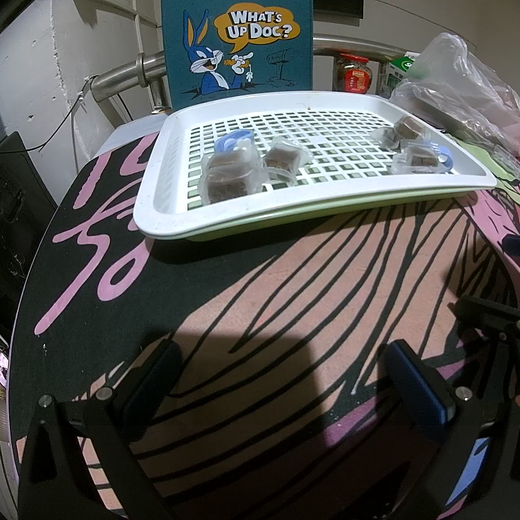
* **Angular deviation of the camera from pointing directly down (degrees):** 39
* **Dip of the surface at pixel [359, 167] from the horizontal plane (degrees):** 1
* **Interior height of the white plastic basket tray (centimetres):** 2.6
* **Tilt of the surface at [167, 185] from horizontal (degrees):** 75
